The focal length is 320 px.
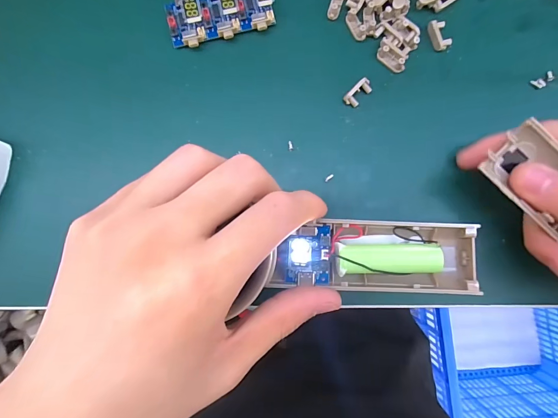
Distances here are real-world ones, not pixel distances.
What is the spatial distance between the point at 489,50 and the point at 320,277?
0.587ft

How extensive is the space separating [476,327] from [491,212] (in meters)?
0.891

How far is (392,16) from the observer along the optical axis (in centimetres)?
19.1

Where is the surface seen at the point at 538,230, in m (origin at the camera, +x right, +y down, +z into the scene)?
(0.136, 0.011, 0.161)

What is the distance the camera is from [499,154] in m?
0.164

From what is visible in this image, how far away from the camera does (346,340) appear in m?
0.336

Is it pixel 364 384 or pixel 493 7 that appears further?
pixel 364 384

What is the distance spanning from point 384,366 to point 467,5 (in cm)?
31.8

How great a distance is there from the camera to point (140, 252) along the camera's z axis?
0.109m

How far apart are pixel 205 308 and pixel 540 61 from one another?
0.243 meters

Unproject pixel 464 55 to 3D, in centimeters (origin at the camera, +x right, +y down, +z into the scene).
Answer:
(11.7, -9.7, 19.2)

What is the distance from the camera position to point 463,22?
0.193 m

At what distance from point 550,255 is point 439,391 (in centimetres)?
61.3

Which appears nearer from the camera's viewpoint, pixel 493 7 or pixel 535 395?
pixel 493 7

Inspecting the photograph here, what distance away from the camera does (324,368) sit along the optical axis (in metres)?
0.327

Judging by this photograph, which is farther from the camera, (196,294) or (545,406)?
(545,406)

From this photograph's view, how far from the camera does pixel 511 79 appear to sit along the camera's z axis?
0.625ft

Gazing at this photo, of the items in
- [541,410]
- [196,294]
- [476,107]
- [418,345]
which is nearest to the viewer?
[196,294]

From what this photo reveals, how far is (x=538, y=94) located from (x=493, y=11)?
2.37 inches

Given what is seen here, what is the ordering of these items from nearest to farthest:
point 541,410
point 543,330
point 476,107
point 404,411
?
point 476,107 → point 404,411 → point 541,410 → point 543,330

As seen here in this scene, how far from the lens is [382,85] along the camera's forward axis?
0.192 meters

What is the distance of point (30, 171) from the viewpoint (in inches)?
7.96

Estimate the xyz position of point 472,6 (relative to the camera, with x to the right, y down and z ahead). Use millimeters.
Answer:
(124, -130, 193)
